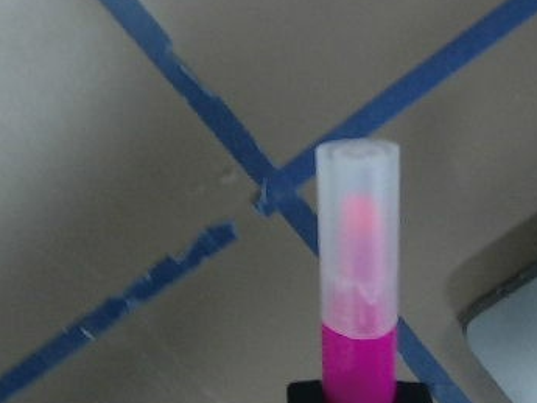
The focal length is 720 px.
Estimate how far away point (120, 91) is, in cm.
24.7
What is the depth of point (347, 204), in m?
0.139
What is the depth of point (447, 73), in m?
0.249
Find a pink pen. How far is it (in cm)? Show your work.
Pixel: (357, 168)
Endpoints: (322, 339), (396, 339)
Apparent span = 396 − 322 = 74 px
Actual span ≈ 1.5 cm
Depth = focal length × actual span / apparent span = 720 × 1.5 / 74 = 14.6 cm
